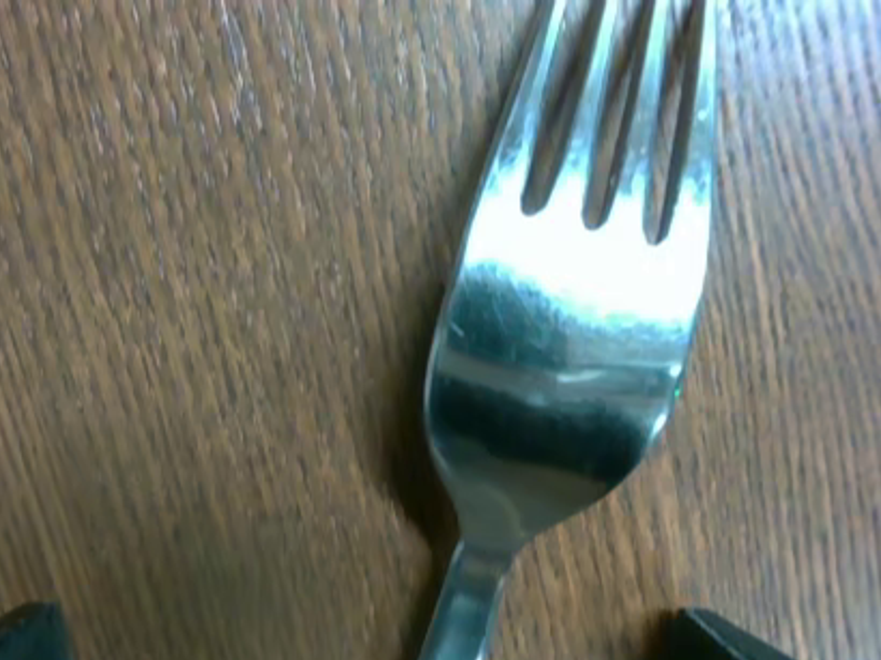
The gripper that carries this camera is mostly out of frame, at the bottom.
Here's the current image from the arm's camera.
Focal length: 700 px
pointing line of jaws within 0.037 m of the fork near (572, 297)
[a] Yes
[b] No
b
